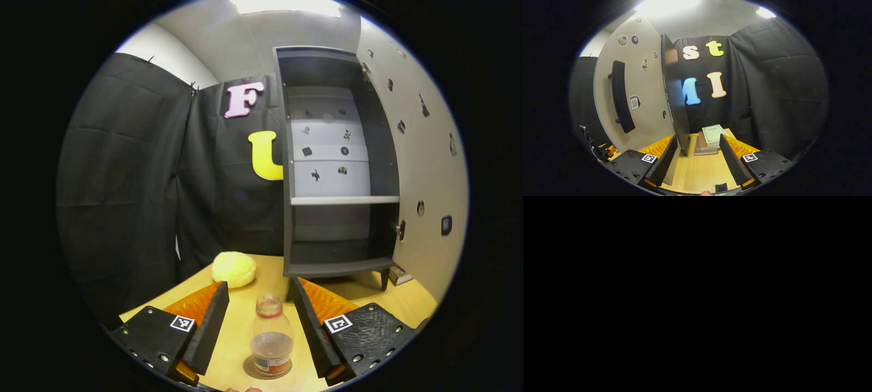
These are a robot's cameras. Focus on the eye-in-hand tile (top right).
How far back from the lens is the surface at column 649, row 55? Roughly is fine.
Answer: ~0.26 m.
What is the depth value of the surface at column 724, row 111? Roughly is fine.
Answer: ~0.89 m.
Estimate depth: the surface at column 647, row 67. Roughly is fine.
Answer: ~0.25 m.
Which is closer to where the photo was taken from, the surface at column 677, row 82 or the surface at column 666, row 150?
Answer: The surface at column 666, row 150.
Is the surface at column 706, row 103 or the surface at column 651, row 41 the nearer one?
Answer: The surface at column 651, row 41.
